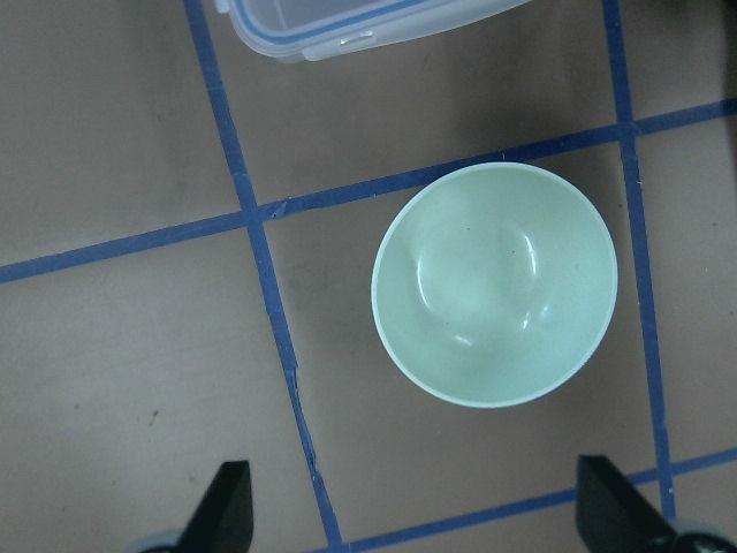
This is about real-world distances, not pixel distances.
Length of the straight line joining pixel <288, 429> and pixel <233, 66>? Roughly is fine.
231 mm
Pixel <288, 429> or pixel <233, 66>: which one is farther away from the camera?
pixel <288, 429>
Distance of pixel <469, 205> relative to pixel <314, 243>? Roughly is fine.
98 mm
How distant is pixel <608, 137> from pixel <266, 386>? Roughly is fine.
268 mm
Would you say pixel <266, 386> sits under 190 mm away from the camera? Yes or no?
no
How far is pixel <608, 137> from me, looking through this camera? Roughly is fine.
331 mm
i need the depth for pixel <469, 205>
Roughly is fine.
325 mm
